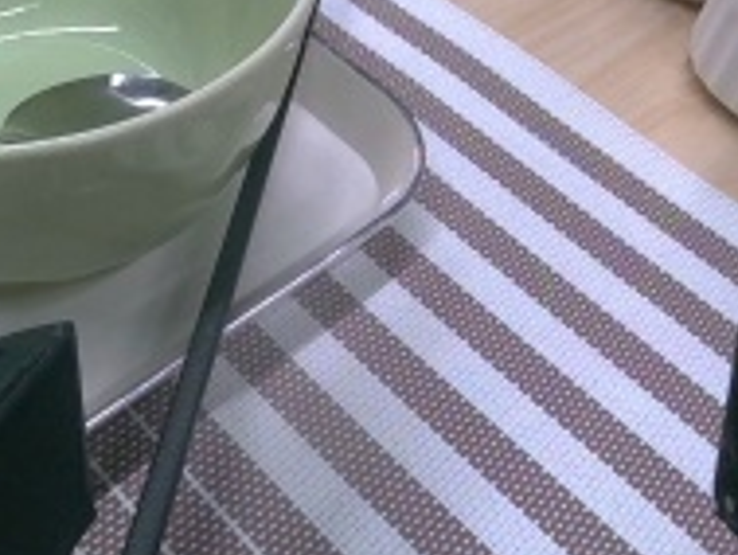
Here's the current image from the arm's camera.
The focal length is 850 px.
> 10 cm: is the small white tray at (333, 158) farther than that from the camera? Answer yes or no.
yes
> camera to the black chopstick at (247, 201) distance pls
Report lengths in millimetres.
Approximately 182 mm.
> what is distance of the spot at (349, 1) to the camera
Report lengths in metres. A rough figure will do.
0.27 m, roughly.
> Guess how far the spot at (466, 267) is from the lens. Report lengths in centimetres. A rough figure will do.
The spot at (466, 267) sits about 21 cm away.
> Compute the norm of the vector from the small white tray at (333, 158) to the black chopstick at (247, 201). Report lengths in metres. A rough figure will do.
They're about 0.05 m apart.
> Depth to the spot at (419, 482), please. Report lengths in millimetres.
Estimated at 175 mm.
